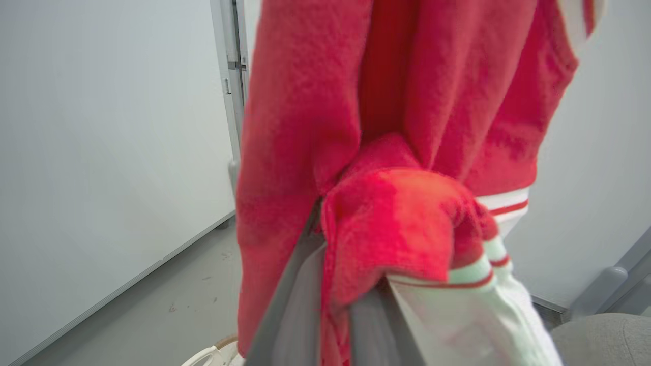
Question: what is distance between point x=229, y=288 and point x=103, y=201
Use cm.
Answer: around 35.4 centimetres

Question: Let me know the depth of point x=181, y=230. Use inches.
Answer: around 25.0 inches

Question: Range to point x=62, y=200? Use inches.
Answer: around 15.8 inches

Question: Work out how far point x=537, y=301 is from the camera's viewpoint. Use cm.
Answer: around 59.3 centimetres

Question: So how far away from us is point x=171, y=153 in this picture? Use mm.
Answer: around 549 millimetres

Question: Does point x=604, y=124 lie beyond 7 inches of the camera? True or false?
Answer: true

